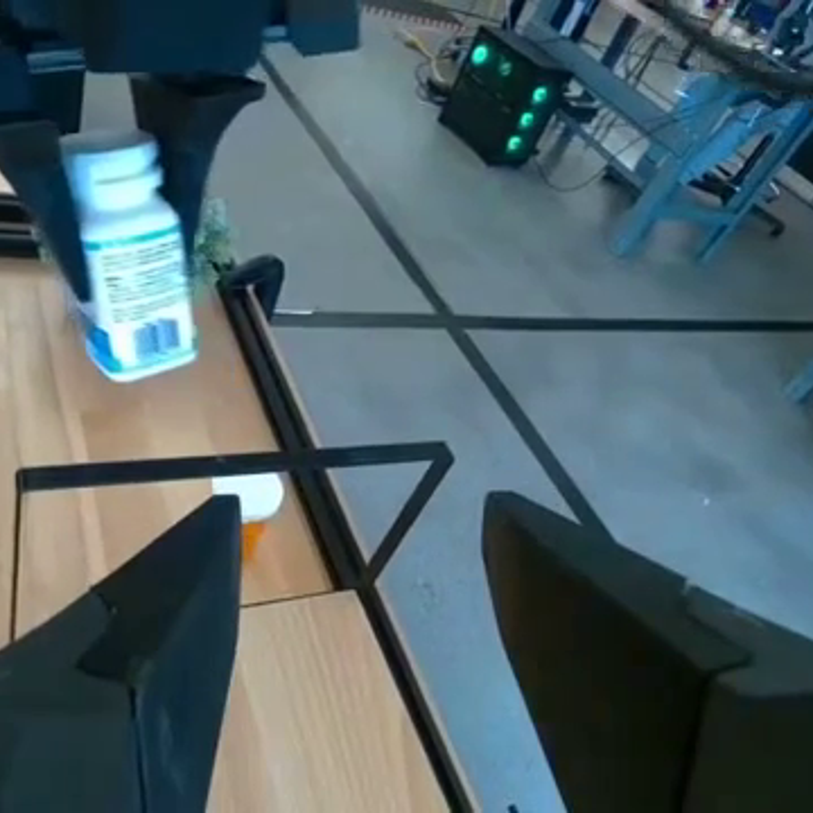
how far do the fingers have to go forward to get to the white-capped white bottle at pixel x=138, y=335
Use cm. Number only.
16.9
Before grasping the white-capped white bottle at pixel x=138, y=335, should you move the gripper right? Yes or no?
No.
